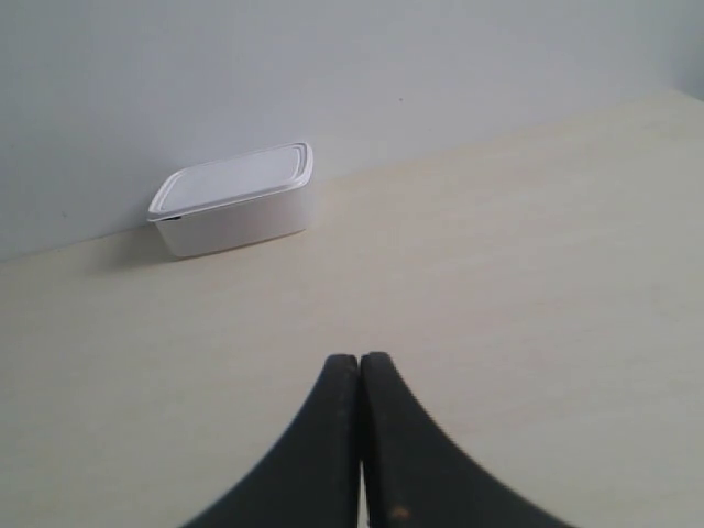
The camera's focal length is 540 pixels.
point [691, 52] z distance from camera: 66.2 cm
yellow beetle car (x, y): not visible
plain grey-white wall visible: 1
more distant of the container / point [345, 330]: the container
